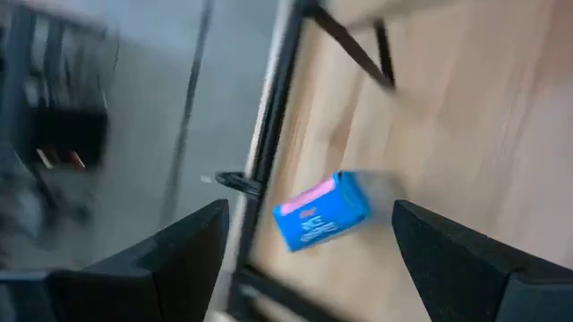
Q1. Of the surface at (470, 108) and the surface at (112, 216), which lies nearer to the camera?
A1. the surface at (470, 108)

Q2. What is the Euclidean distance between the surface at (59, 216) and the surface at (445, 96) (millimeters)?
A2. around 3513 millimeters

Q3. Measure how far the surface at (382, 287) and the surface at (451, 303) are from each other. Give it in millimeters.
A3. around 264 millimeters

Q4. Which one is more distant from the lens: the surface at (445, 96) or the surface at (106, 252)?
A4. the surface at (106, 252)

